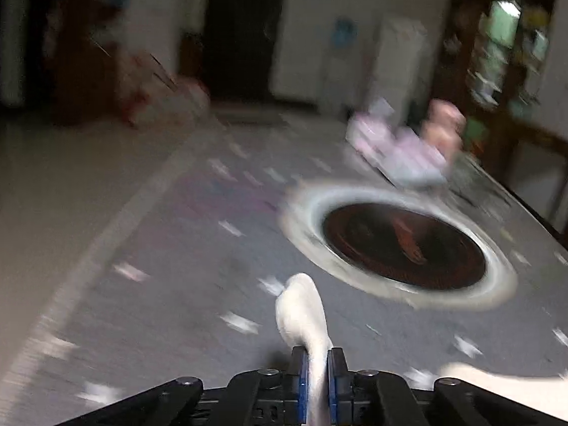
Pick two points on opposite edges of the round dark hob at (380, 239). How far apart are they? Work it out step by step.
Actual size ≈ 22.4 cm
Edge pixels: (323, 223), (486, 269)
Apparent size = √((486 - 323)² + (269 - 223)²) = 169 px
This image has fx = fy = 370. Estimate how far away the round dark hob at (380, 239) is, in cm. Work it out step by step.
Depth = focal length · actual size / apparent size = 370 · 22.4 / 169 = 49.0 cm
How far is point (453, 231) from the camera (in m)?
0.539
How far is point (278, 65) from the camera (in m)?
4.183
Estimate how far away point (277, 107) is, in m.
4.301
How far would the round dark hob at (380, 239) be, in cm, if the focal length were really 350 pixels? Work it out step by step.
Depth = focal length · actual size / apparent size = 350 · 22.4 / 169 = 46.4 cm
